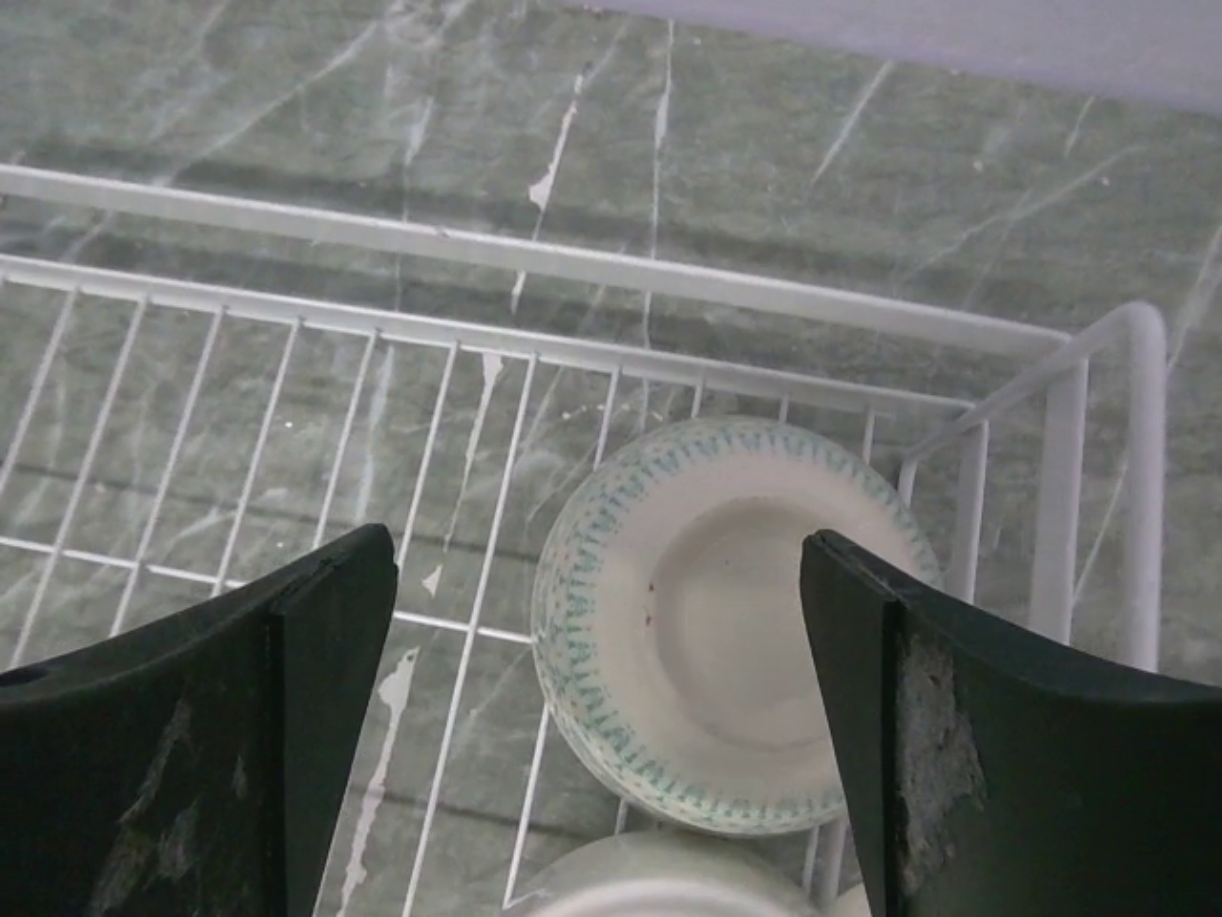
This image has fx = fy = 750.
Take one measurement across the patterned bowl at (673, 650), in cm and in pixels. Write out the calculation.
True size ≈ 9.7 cm
Opposite edges: (638, 804), (799, 428)
Size in the image = √((799 − 638)² + (804 − 428)²) = 409 px
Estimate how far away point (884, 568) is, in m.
0.117
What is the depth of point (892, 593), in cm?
10.5
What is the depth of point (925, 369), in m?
0.277
